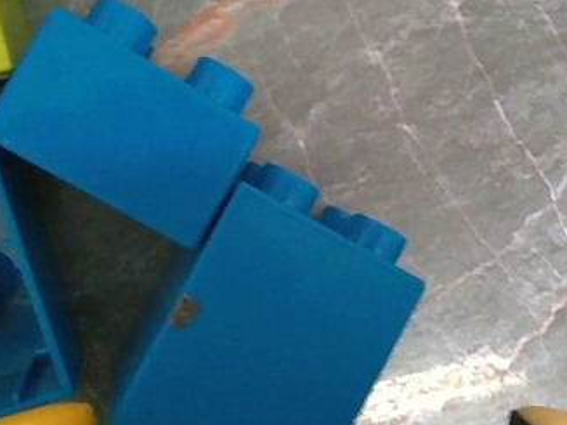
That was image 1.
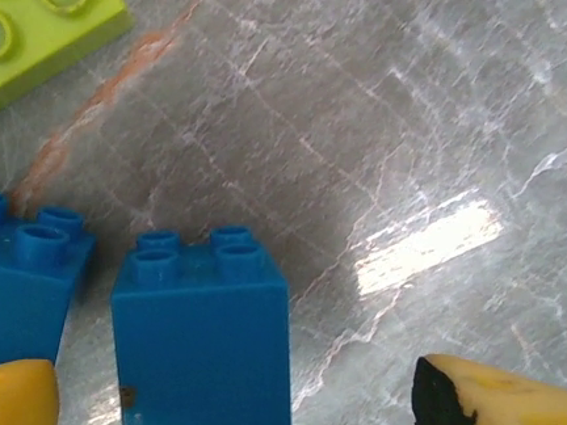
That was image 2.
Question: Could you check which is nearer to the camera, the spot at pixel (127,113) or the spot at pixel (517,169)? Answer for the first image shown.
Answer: The spot at pixel (127,113) is closest.

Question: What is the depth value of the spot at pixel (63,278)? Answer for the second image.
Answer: I'd estimate 87 mm.

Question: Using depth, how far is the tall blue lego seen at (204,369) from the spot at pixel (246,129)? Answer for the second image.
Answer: About 54 mm.

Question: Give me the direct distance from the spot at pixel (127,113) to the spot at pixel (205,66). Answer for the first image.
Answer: Best guess: 13 mm.

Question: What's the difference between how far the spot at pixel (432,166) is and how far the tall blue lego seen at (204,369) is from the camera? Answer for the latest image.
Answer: That's about 36 mm.

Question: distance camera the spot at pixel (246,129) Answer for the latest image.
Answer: Approximately 118 mm.

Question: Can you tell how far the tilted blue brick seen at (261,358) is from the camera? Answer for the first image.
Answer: 92 mm or so.

